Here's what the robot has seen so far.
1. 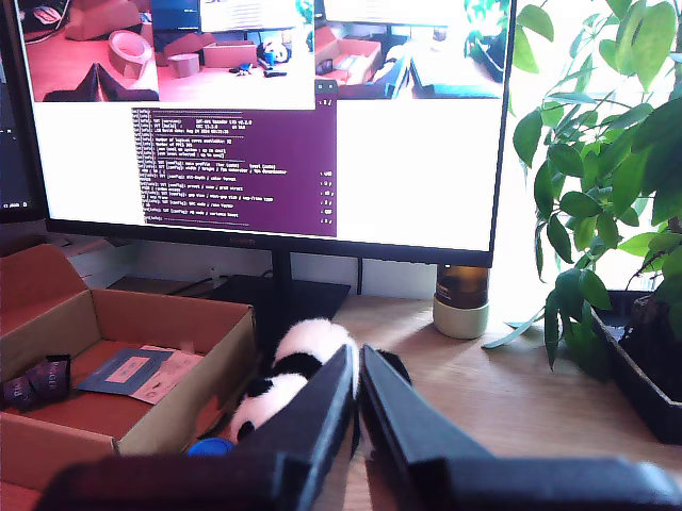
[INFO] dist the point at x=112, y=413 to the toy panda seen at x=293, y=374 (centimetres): 18.9
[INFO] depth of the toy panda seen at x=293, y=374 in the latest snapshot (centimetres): 41.8
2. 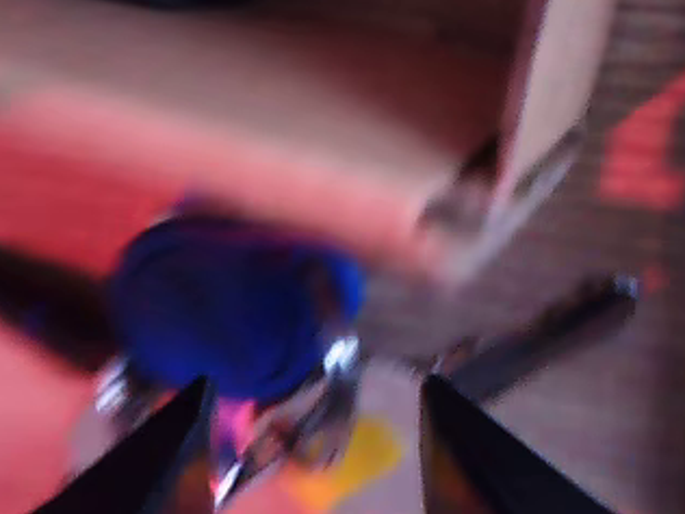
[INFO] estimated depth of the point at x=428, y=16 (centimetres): 13.4
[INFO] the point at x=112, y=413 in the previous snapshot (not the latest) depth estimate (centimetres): 46.4
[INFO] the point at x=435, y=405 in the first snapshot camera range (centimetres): 47.8
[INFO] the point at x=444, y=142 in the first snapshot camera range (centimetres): 50.5
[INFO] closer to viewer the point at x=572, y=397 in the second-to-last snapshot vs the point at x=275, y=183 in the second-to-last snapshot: point at x=572, y=397 in the second-to-last snapshot
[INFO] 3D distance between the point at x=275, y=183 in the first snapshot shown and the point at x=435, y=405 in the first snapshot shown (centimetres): 30.3
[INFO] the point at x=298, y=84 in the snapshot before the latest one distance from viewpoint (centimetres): 52.4
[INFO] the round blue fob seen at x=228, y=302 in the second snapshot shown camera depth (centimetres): 14.0
